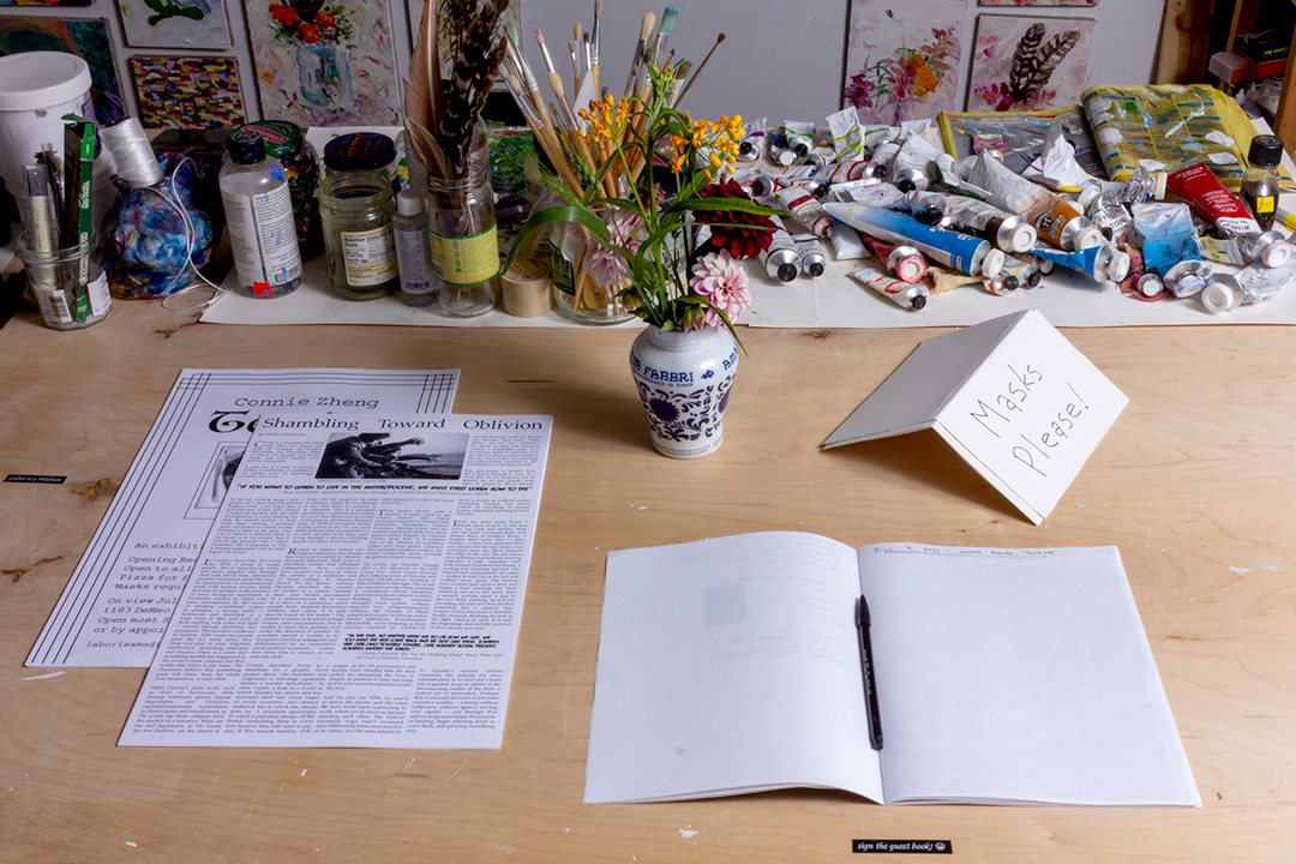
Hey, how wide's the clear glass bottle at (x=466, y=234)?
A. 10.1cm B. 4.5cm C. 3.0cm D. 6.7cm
B. 4.5cm
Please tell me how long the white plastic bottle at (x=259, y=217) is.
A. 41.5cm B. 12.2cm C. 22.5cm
B. 12.2cm
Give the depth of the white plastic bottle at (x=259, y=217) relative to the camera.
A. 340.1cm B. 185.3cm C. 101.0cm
C. 101.0cm
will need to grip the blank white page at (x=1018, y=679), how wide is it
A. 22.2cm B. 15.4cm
B. 15.4cm
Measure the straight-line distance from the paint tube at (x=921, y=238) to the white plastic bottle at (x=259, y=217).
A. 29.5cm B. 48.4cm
B. 48.4cm
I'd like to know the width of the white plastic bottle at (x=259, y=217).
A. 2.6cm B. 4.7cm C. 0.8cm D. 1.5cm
B. 4.7cm
